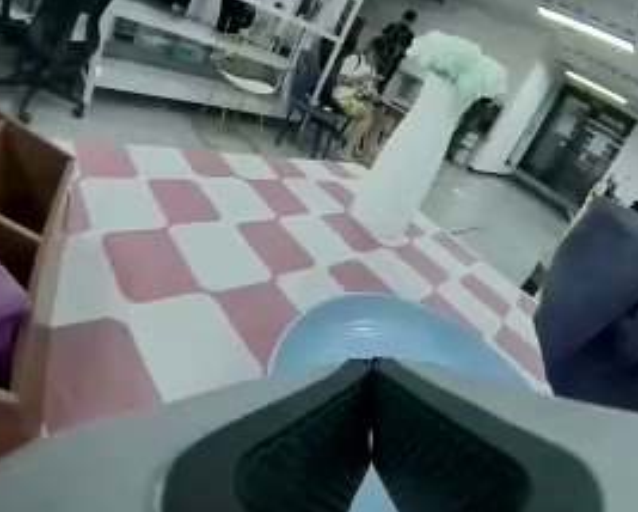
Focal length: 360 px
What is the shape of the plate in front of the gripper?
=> The plate is round.
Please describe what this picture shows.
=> A gripper is positioned above a table with a checkered covering that holds several objects, while shelves, chairs and people are visible in the room behind it.
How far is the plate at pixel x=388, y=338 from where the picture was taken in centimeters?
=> 33 centimetres.
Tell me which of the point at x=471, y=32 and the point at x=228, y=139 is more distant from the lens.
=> The point at x=471, y=32.
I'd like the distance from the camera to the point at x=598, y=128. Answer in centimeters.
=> 406 centimetres.
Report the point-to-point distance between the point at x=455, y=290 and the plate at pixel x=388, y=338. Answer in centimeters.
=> 19 centimetres.
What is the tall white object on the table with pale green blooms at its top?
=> It is a vase holding flowers.
